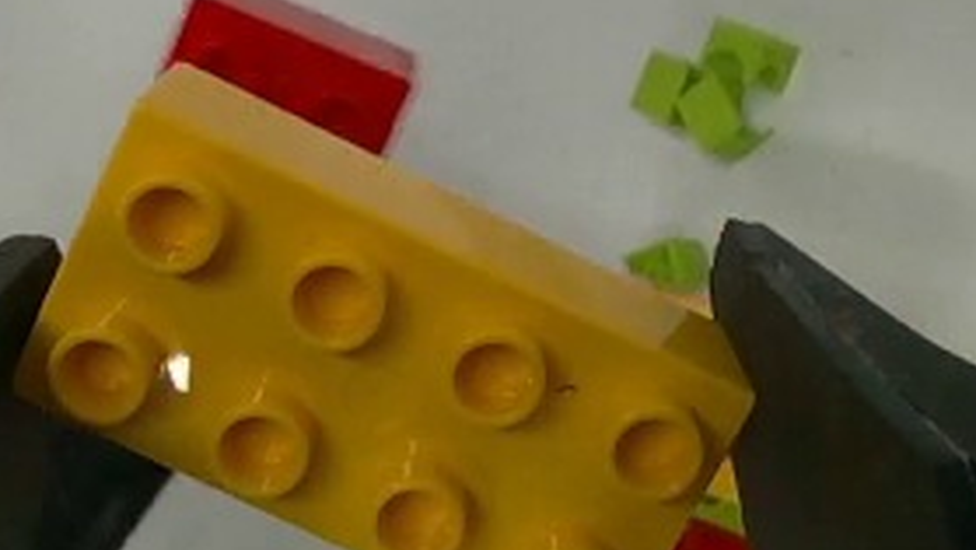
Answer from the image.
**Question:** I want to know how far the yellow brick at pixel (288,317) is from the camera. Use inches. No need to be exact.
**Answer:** 5 in.

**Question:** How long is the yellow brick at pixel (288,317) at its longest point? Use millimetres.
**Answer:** Roughly 61 mm at its longest.

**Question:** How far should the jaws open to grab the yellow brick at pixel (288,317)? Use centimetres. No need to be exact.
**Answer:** Approximately 3 cm.

